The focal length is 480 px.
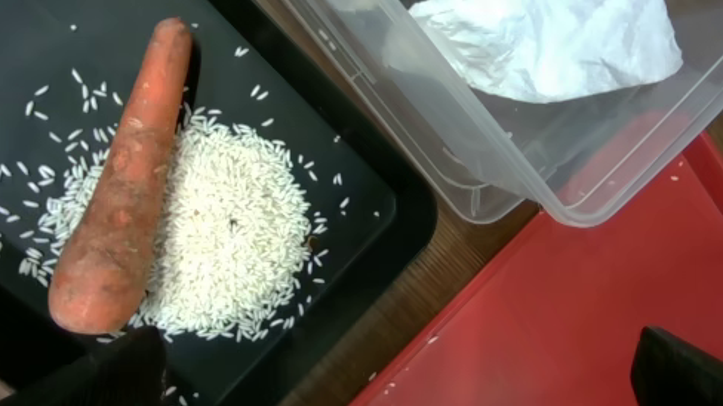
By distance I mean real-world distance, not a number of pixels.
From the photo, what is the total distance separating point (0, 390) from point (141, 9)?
19.6cm

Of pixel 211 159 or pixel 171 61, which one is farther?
pixel 211 159

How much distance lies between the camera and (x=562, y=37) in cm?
24.1

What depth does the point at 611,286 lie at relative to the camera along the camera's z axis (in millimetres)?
311

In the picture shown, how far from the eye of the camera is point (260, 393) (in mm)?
265

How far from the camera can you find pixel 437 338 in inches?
11.43

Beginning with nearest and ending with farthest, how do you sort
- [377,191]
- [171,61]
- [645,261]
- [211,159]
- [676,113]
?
[676,113] < [171,61] < [211,159] < [377,191] < [645,261]

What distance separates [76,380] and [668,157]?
20.9 centimetres

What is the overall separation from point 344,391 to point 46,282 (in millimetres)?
163

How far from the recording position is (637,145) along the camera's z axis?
20.0cm

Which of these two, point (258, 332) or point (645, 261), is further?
point (645, 261)

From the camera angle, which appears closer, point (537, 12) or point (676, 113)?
point (676, 113)

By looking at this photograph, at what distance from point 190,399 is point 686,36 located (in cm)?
32.9

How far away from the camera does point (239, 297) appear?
26.1 cm

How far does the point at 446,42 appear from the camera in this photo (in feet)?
0.78

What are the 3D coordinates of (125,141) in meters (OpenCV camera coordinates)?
(-0.106, -0.028, 0.225)

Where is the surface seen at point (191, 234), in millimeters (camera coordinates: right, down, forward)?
(-84, 16, 250)

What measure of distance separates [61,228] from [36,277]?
26 mm

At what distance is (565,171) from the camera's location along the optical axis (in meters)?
0.23

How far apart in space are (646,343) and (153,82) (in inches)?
8.60

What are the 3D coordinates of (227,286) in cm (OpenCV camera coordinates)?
(-6.9, 4.3, 25.9)

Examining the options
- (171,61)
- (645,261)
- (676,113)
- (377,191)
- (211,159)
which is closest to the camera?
(676,113)

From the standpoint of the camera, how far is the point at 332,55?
260 mm
